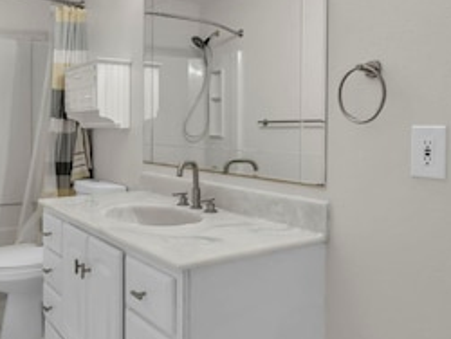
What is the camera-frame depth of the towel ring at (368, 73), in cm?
122.8
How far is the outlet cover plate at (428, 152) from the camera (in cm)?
110.4
